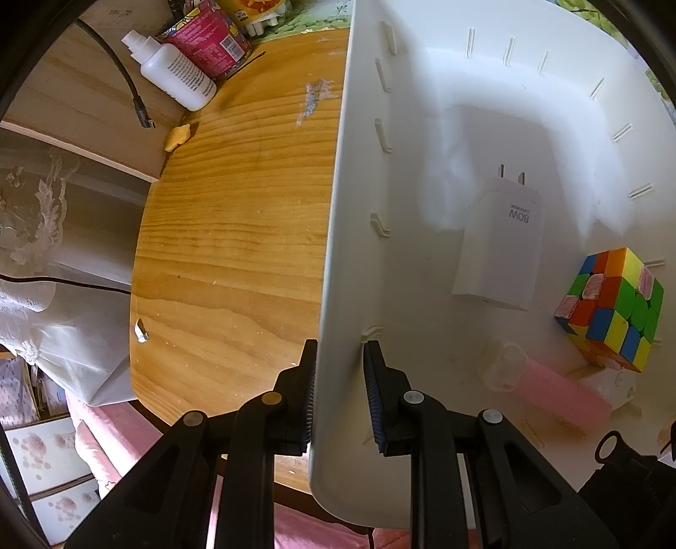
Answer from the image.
The real-world distance between the point at 500,235 and the white bin at 406,127 is approximately 105 mm.
The real-world distance between the point at 408,249 and the point at 409,433 is approximately 100 mm.
The real-world distance between the point at 192,229 and the point at 124,325 is approximately 211 mm.
